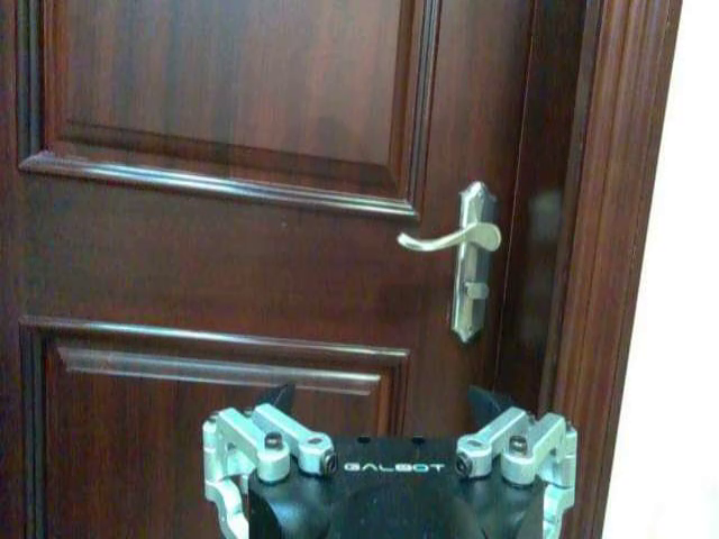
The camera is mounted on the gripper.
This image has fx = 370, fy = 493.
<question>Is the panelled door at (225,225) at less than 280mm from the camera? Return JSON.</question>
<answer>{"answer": false}</answer>
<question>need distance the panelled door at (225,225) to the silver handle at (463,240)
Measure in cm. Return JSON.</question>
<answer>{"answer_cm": 26.6}</answer>
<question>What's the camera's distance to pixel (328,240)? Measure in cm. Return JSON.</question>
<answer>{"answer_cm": 42.8}</answer>
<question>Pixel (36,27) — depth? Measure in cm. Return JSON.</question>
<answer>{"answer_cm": 38.1}</answer>
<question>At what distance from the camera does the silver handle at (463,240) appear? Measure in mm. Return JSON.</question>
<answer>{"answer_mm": 392}</answer>
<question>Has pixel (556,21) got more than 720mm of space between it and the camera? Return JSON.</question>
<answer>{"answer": false}</answer>
